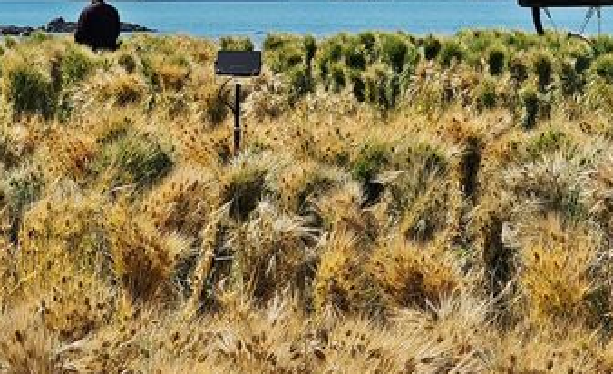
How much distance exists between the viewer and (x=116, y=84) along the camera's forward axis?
30.5 feet

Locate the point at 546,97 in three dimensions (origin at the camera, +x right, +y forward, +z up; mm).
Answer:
(1593, 9708, 604)

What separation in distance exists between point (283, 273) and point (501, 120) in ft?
9.11

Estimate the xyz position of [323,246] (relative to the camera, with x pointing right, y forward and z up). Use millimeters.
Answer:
(60, 5224, -212)

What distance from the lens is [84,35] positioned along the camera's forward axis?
12.2m

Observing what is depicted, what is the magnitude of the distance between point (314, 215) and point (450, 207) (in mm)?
562

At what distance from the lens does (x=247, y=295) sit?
481 cm

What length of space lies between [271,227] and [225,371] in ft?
5.43

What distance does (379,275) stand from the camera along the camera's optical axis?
493 centimetres

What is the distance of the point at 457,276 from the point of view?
491 cm

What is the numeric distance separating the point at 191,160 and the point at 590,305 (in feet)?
7.98

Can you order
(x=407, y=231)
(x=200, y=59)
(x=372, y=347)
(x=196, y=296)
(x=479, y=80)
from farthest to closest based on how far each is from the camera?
(x=200, y=59) → (x=479, y=80) → (x=407, y=231) → (x=196, y=296) → (x=372, y=347)

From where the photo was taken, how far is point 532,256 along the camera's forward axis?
498 centimetres

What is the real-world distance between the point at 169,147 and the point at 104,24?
5.76m

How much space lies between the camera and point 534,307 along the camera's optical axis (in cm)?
476

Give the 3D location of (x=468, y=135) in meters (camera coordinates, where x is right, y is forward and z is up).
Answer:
(0.77, 6.93, 0.25)

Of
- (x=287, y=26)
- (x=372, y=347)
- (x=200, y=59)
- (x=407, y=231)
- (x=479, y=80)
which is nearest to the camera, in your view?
(x=372, y=347)

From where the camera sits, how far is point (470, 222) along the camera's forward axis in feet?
19.1

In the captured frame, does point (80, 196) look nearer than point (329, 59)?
Yes

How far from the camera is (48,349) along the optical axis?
3.78 m

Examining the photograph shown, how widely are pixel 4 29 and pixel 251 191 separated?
2554 cm

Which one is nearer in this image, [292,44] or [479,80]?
[479,80]

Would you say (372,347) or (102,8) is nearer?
(372,347)
